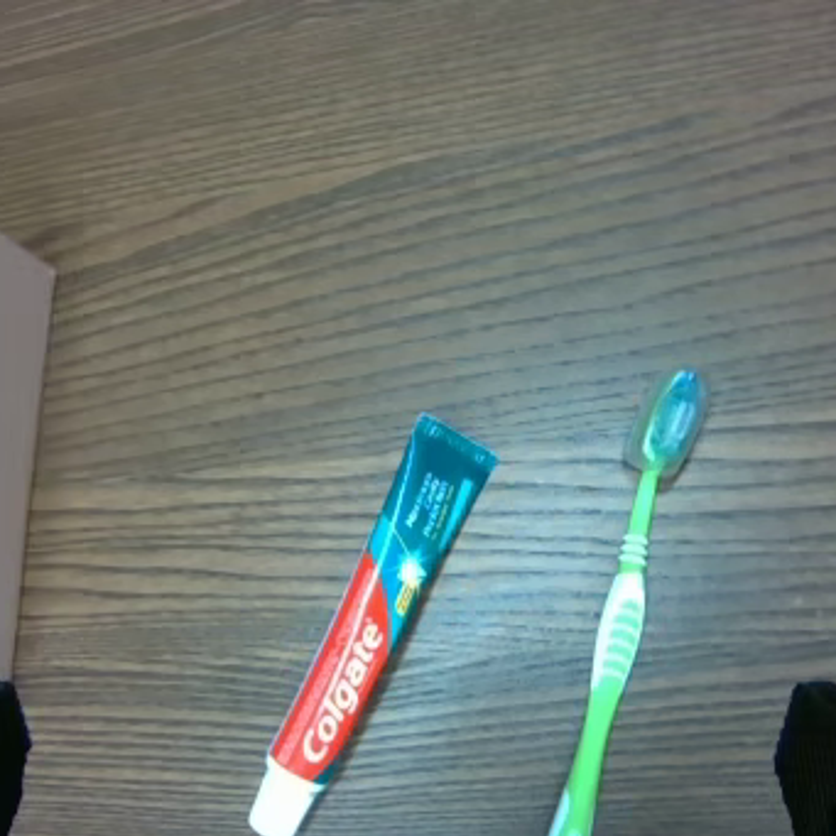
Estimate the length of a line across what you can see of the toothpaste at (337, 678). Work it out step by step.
True span ≈ 14.6 cm
Edge pixels: (260, 834), (460, 435)
Apparent span = sqrt((460 - 260)^2 + (834 - 435)^2) = 446 px
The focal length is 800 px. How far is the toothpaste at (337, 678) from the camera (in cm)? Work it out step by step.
Depth = focal length * true span / apparent span = 800 * 14.6 / 446 = 26.2 cm
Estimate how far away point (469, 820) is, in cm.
25.5
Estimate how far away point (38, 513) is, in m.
0.320
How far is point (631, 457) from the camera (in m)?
0.265
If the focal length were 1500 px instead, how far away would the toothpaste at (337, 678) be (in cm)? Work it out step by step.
Depth = focal length * true span / apparent span = 1500 * 14.6 / 446 = 49.1 cm
